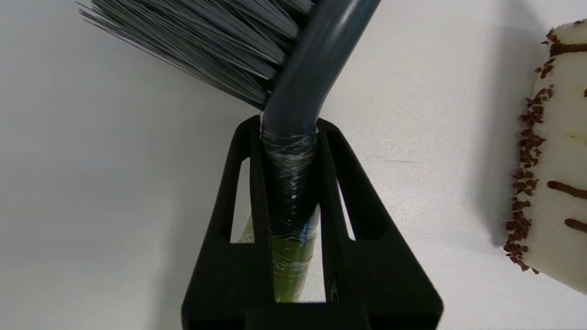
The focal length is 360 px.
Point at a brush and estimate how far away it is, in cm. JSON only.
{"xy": [313, 51], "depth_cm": 9.7}
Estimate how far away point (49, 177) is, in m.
0.152
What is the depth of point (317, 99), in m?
0.103
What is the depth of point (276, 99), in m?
0.105
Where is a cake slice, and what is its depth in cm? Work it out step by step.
Pixel: (569, 152)
Endpoints: (559, 25), (559, 281)
Apparent size = 281 - 25 = 256 px
True size ≈ 9.8 cm
Distance = focal length · true size / apparent size = 360 · 9.8 / 256 = 13.8 cm
